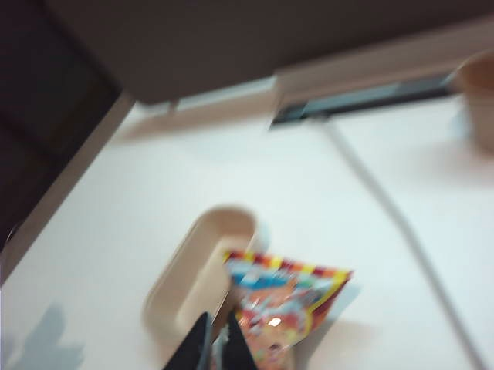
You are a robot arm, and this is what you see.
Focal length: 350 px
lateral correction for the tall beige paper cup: Right.
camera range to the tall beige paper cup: 0.389 m.
